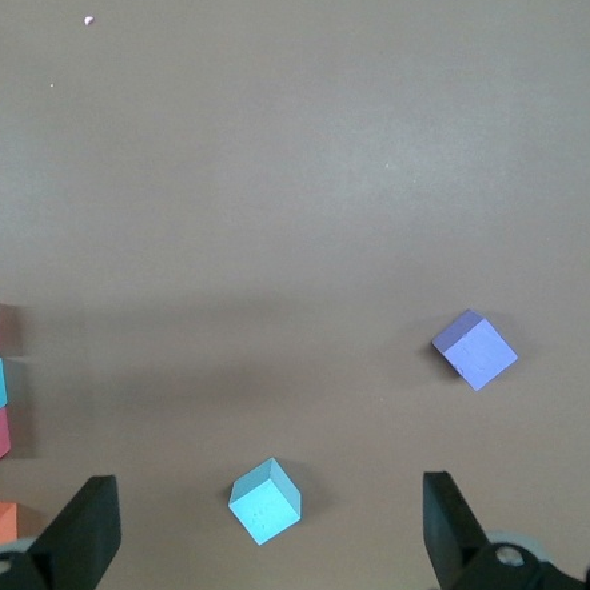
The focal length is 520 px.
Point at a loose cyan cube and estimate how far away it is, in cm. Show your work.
Location: (266, 498)
Endpoints: (246, 474), (285, 529)
Span in pixels = sqrt((285 - 246)**2 + (529 - 474)**2) = 67 px
Actual span ~ 7.9 cm
Distance = focal length * actual span / span in pixels = 520 * 7.9 / 67 = 61.3 cm
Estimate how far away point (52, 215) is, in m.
0.599
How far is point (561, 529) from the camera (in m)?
0.649
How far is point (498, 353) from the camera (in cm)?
56.2
